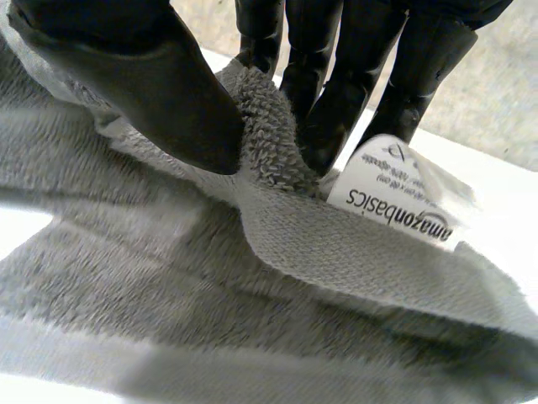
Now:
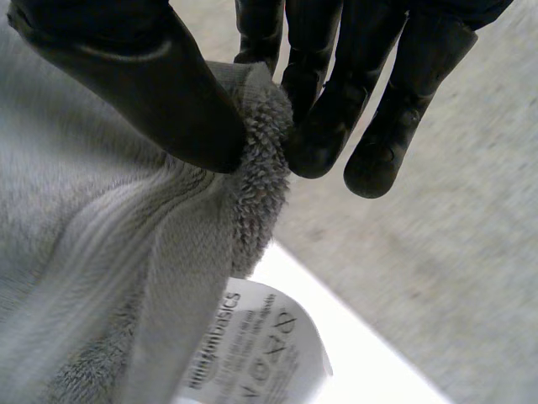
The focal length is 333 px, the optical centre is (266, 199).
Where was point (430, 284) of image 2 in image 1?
out of view
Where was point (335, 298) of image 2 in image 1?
[452, 142]
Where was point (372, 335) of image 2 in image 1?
[506, 164]
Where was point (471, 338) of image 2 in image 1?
out of view
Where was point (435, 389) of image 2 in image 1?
out of view
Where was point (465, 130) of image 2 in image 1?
out of view
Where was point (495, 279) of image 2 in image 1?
out of view
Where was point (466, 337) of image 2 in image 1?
out of view
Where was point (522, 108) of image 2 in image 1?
out of view
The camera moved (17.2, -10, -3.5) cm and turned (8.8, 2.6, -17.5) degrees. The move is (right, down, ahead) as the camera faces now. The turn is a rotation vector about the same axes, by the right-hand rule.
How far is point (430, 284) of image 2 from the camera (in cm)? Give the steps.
Match in image 1: out of view, so can't triangulate
Depth ≈ 55.9 cm
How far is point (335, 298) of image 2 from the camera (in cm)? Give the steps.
Match in image 1: (452, 142)
Lens distortion: small
Without the rotation = (452, 142) rotated by (-8.8, -2.6, 17.5) degrees = (433, 248)
Parallax in x = 433 - 335 = 98 px
Pixels from centre = 433 - 266 = 167 px
Depth = (focal length · move right - pixels from centre · move ahead) / parallax = (333 · 17.2 - 167 · (-3.5)) / 98 = (5727.6 - (-584.5)) / 98 = 6312.1 / 98 = 64.4 cm
